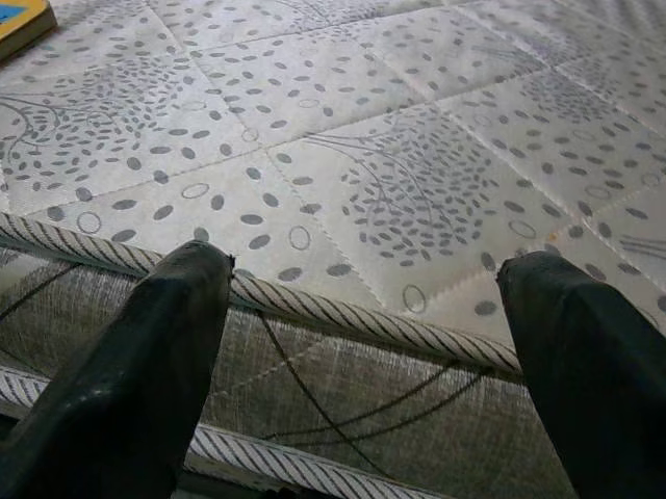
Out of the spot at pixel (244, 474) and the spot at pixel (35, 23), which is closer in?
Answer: The spot at pixel (244, 474).
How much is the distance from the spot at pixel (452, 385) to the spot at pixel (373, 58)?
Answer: ~8 inches.
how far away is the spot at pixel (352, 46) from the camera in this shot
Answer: ~11 inches.
